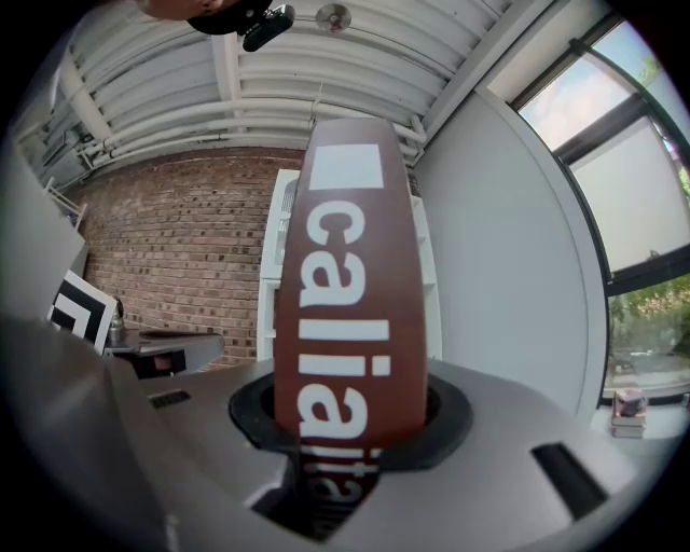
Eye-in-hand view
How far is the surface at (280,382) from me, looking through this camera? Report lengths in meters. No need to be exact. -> The surface at (280,382) sits about 0.05 m away.
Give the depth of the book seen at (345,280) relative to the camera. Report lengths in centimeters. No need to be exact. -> The book seen at (345,280) sits about 6 cm away.
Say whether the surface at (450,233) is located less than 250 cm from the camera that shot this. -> Yes
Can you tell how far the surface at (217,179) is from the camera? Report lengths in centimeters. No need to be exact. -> I'd estimate 102 cm.
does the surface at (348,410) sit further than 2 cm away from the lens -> Yes
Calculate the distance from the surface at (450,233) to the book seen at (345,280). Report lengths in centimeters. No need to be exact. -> 145 cm or so.
